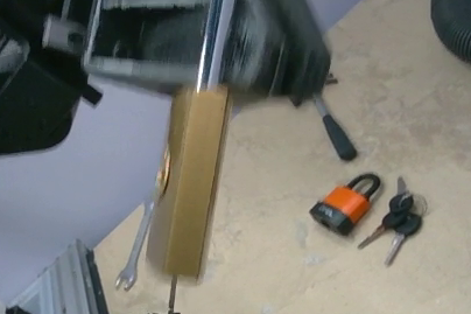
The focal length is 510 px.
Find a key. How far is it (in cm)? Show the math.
Position in the image: (408, 228)
Edges: (387, 253), (418, 216)
Apparent size = sqrt((418 - 387)^2 + (253 - 216)^2) = 48 px
Physical size ≈ 4.4 cm
Depth = focal length * physical size / apparent size = 510 * 4.4 / 48 = 46.8 cm
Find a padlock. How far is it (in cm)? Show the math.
Position in the image: (339, 210)
Edges: (336, 188), (363, 215)
Apparent size = sqrt((363 - 336)^2 + (215 - 188)^2) = 38 px
Physical size ≈ 3.9 cm
Depth = focal length * physical size / apparent size = 510 * 3.9 / 38 = 52.3 cm
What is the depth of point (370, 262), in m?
0.46
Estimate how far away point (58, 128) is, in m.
0.29
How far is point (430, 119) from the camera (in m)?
0.52
